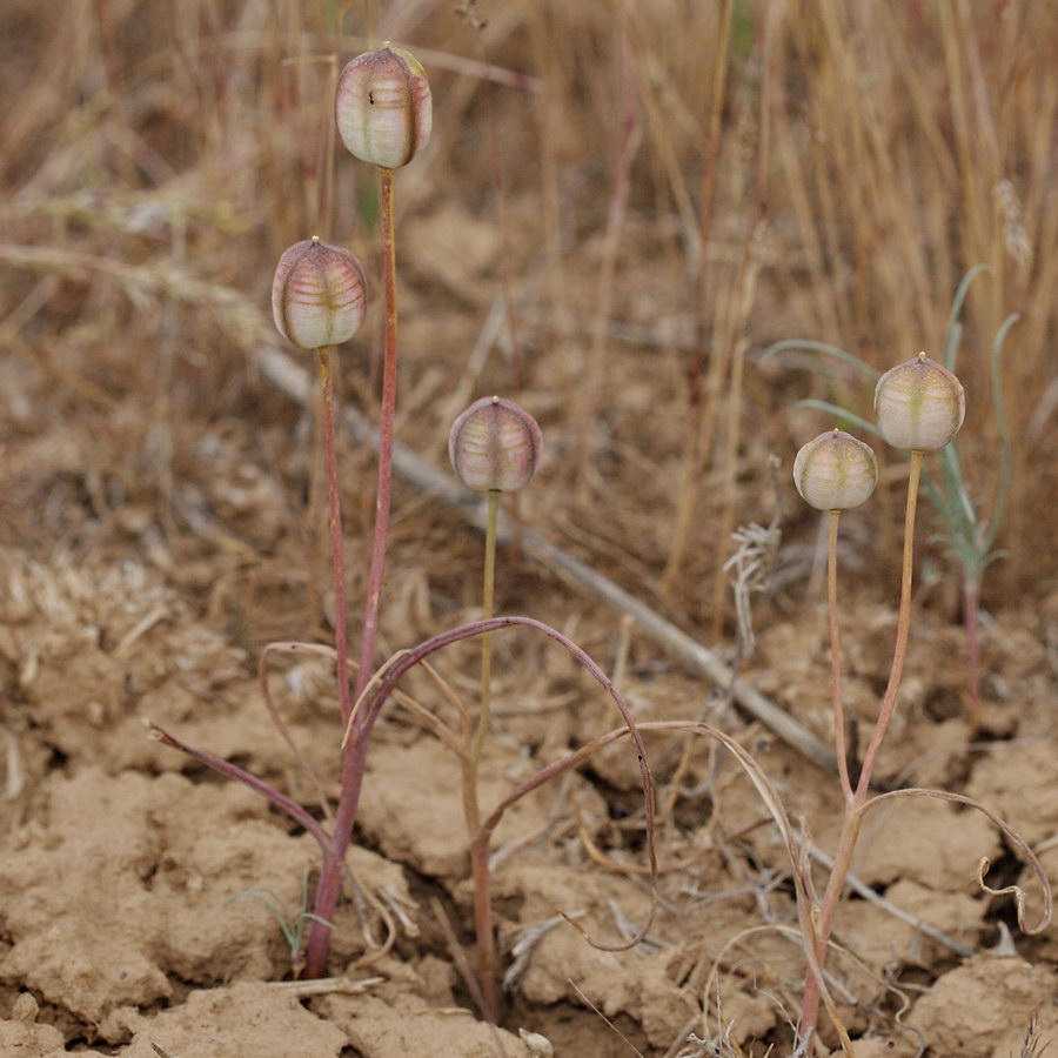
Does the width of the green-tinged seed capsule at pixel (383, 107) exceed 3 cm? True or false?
False
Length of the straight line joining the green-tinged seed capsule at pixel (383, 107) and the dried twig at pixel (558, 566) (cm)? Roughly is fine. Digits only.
13
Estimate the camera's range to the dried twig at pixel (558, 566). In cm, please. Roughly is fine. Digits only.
36
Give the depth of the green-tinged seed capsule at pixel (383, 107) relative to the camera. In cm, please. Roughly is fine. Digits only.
24
